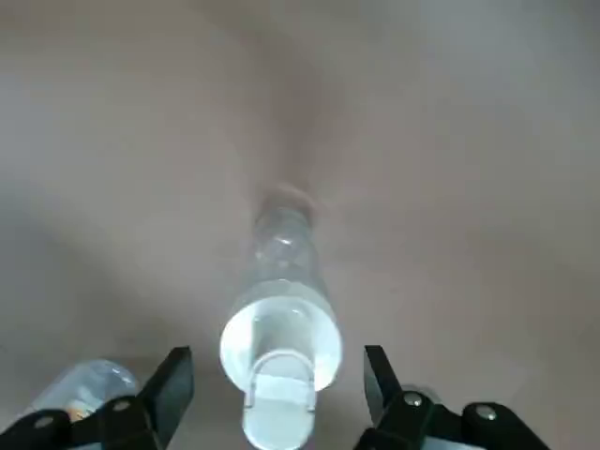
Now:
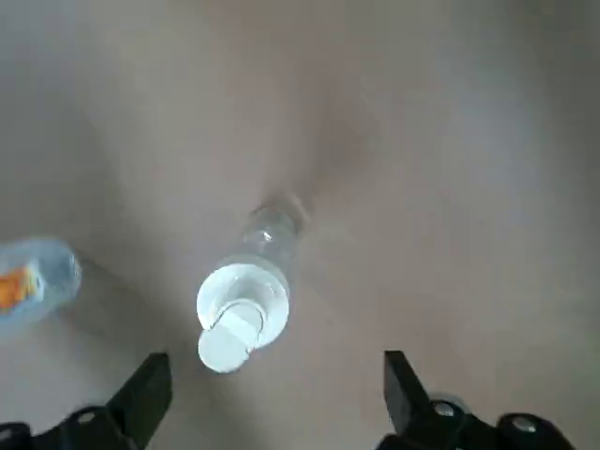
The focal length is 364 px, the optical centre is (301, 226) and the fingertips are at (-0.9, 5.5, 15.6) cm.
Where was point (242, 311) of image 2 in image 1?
[277, 366]
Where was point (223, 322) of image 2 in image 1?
[263, 392]
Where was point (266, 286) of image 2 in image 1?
[293, 313]
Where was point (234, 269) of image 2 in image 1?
[250, 310]
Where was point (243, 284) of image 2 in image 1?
[265, 324]
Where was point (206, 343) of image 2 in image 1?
[255, 426]
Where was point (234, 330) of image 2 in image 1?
[281, 395]
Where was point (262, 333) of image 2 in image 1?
[317, 378]
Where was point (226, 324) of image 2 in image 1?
[267, 394]
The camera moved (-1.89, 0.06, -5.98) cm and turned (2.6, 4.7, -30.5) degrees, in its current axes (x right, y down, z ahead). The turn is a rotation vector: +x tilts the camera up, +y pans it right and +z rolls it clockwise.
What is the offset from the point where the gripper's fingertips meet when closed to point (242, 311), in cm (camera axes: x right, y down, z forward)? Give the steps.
In image 1: (277, 366)
Lens distortion: small
Without the rotation = (277, 366) rotated by (-2.6, -4.7, 30.5) degrees = (173, 346)
Parallax in x = 173 − 242 = -69 px
Pixels from centre = 173 − 301 = -128 px
Depth = (focal length × move right − pixels from centre × move ahead) ÷ parallax = (364 × (-1.89) − (-128) × (-5.98)) ÷ (-69) = (-687.96 − 765.44) ÷ (-69) = -1453.4 ÷ (-69) = 21.1 cm
Right of the camera = (x − centre x) × depth ÷ focal length = (242 − 301) × 21.1 ÷ 364 = -3.4 cm
Down from the camera = (y − centre y) × depth ÷ focal length = (311 − 226) × 21.1 ÷ 364 = 4.9 cm
Offset = (right, down, depth) − fingertips = (-3.4, 4.9, 21.1) − (-0.9, 5.5, 15.6) = (-2.5, -0.6, 5.5) cm
Between the fingers? no
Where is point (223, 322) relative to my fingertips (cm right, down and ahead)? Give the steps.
In image 1: (263, 392)
Lens distortion: small
Without the rotation = (263, 392) rotated by (-2.6, -4.7, 30.5) degrees = (146, 363)
Parallax in x = 146 − 223 = -77 px
Pixels from centre = 146 − 301 = -155 px
Depth = (focal length × move right − pixels from centre × move ahead) ÷ parallax = (364 × (-1.89) − (-155) × (-5.98)) ÷ (-77) = (-687.96 − 926.9) ÷ (-77) = -1614.86 ÷ (-77) = 21.0 cm
Right of the camera = (x − centre x) × depth ÷ focal length = (223 − 301) × 21.0 ÷ 364 = -4.5 cm
Down from the camera = (y − centre y) × depth ÷ focal length = (322 − 226) × 21.0 ÷ 364 = 5.5 cm
Offset = (right, down, depth) − fingertips = (-4.5, 5.5, 21.0) − (-0.9, 5.5, 15.6) = (-3.6, 0.0, 5.4) cm
Between the fingers? no
